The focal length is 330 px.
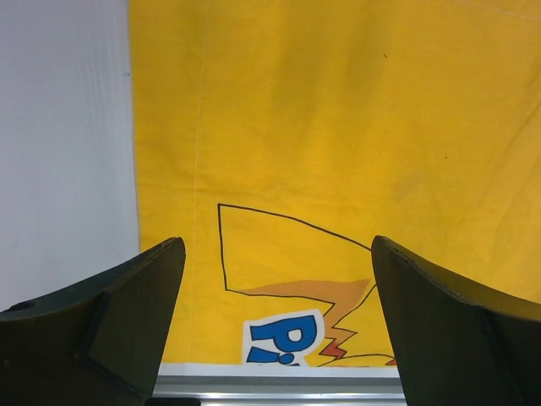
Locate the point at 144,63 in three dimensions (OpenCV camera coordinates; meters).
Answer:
(-0.080, -0.086, 0.201)

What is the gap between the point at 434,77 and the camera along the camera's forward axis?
0.219m

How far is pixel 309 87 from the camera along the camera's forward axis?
0.216m

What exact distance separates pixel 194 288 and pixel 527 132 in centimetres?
29.3

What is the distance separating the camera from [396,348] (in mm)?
119

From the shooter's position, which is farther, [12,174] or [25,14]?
[12,174]

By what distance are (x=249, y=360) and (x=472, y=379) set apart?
0.308 metres

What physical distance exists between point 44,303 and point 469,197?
0.941 feet

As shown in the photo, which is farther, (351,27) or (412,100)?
(412,100)

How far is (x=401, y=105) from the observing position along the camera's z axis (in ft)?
0.743

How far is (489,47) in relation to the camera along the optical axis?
0.212 meters

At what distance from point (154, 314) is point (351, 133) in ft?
0.581

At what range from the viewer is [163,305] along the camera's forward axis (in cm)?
12.3

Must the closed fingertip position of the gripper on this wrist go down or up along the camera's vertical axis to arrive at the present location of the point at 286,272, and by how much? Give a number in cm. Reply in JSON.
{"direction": "down", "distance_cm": 4.2}

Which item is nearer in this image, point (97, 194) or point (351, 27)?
point (351, 27)

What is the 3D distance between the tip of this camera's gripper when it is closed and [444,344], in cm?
8.0

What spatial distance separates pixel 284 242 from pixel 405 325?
0.168m

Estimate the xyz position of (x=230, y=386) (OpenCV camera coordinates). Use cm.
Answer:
(-5.0, 20.5, 36.7)

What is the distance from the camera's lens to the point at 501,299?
3.03 inches

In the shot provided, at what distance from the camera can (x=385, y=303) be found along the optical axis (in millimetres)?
131

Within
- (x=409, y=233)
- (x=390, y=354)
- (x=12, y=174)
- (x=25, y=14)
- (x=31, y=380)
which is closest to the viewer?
(x=31, y=380)

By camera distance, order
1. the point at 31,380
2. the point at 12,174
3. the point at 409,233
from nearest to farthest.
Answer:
1. the point at 31,380
2. the point at 12,174
3. the point at 409,233

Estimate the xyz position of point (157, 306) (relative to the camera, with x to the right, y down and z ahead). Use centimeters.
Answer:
(-4.2, 3.7, 11.7)

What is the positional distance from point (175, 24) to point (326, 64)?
9.5 cm

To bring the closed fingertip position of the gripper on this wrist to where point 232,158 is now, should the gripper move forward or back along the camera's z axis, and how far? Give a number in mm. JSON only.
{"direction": "forward", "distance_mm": 86}

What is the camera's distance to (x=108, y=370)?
0.277 ft

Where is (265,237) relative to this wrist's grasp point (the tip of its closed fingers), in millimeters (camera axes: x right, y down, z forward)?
(-9, 8, 121)
